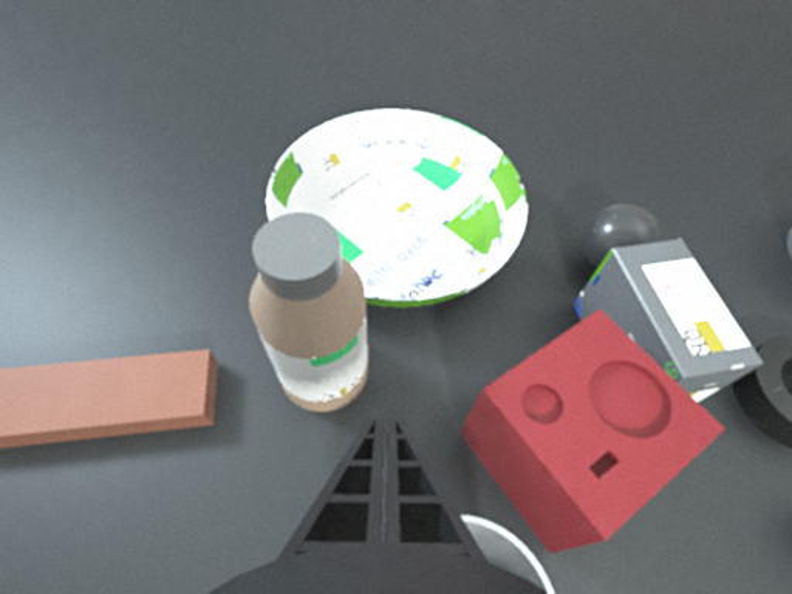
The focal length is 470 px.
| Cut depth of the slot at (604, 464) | 5 millimeters |
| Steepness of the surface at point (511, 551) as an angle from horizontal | 87° |
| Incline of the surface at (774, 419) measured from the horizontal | 89° |
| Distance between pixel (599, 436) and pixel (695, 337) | 72 millimeters |
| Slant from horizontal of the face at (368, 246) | 0° |
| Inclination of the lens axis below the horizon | 58° |
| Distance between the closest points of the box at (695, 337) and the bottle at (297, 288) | 127 millimeters |
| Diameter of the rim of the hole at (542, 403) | 16 millimeters |
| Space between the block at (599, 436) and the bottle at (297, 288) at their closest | 55 millimeters |
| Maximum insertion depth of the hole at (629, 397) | 4 millimeters |
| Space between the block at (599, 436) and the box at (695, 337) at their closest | 8 millimeters |
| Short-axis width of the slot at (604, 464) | 5 millimeters |
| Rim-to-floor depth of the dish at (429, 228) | 28 millimeters |
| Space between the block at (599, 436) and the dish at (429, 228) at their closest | 51 millimeters |
